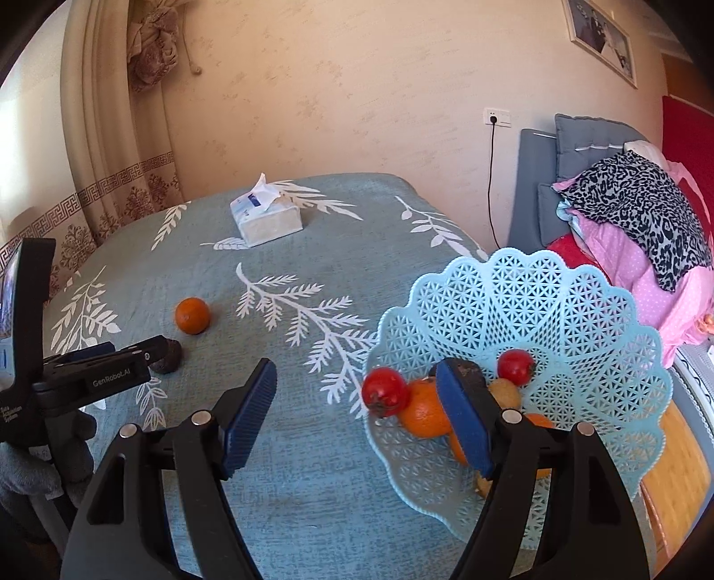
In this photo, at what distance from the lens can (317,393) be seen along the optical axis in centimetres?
19.9

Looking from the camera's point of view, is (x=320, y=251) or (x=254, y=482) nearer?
(x=254, y=482)

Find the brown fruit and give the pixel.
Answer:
(168,357)

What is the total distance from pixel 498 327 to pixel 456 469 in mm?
124

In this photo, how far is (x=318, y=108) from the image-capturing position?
0.956 metres

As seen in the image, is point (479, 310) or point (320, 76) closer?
point (479, 310)

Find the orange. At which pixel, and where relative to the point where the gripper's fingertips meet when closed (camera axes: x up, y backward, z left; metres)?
[192, 315], offset (0.014, -0.114, 0.164)

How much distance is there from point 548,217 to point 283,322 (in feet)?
4.644

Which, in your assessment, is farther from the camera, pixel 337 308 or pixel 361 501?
pixel 337 308

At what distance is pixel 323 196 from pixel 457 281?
0.377 metres

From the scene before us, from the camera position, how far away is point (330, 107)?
962 millimetres

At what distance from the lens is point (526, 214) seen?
1248 mm

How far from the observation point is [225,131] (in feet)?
3.050

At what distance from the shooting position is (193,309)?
0.245 metres

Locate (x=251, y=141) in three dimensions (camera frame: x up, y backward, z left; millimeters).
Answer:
(644, -981, 432)

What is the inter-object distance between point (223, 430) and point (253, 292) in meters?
0.247

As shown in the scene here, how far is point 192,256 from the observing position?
37.9cm

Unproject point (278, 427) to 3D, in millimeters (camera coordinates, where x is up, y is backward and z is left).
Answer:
(-97, -176, 54)

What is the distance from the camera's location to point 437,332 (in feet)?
0.688

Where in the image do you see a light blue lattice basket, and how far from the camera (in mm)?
[580,321], 168 mm
